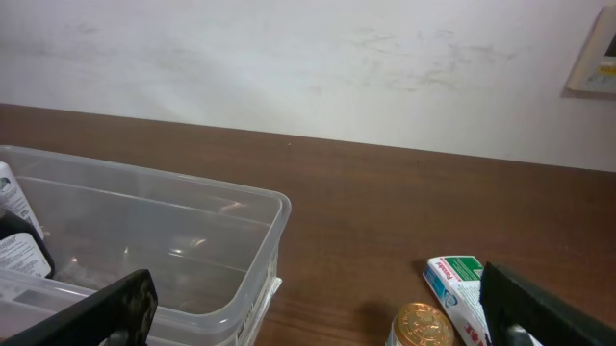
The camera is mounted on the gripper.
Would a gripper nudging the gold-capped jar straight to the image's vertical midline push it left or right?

left

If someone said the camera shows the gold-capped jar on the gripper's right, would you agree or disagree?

agree

